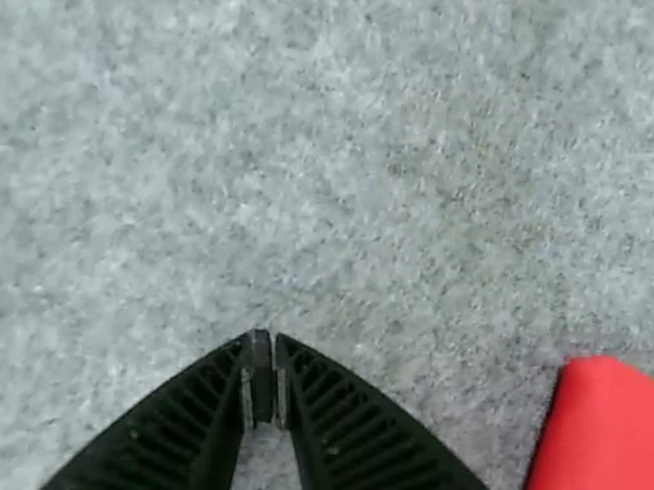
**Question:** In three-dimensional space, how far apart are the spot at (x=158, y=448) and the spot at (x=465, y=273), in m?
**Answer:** It comes to 0.082 meters.

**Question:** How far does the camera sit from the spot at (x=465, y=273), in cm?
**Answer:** That's 14.4 centimeters.

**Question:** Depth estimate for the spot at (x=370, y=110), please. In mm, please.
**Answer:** Close to 134 millimeters.

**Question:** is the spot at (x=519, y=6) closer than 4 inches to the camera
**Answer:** No

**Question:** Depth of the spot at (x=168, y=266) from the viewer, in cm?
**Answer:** The spot at (x=168, y=266) sits about 12.5 centimeters away.

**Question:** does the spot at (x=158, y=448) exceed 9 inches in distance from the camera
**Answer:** No

